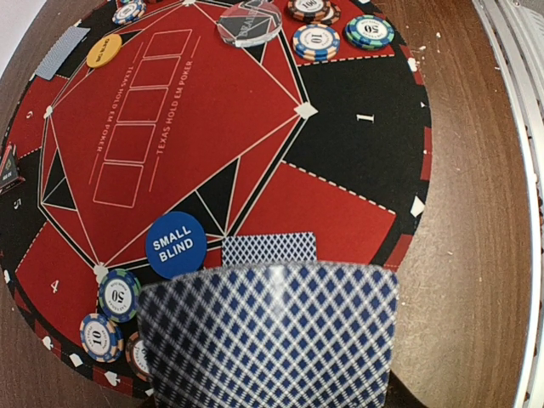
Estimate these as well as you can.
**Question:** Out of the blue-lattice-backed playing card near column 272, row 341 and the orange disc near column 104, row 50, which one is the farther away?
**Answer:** The orange disc

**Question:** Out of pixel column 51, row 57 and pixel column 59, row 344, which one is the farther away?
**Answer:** Pixel column 51, row 57

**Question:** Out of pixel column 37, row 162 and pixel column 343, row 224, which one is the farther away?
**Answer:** Pixel column 37, row 162

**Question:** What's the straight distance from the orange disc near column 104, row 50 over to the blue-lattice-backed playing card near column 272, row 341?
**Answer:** 338 mm

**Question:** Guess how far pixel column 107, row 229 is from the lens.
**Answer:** 203 mm

